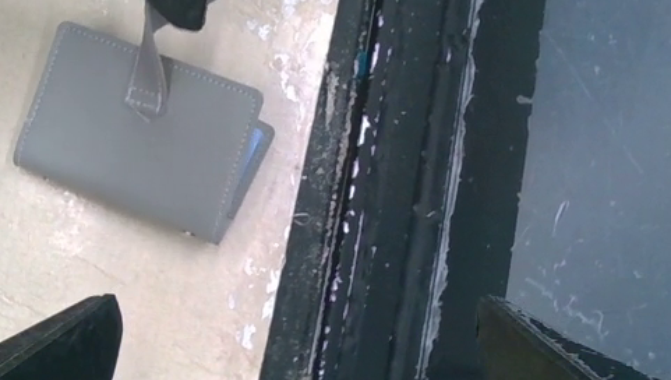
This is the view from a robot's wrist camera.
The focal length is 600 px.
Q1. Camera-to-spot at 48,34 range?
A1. 12 inches.

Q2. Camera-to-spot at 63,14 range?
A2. 12 inches.

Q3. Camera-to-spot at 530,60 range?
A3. 16 inches.

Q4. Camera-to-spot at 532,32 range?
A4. 16 inches.

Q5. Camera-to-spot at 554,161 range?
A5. 15 inches.

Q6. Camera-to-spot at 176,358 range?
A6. 12 inches.

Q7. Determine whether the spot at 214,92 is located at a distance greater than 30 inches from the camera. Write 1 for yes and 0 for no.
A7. 0

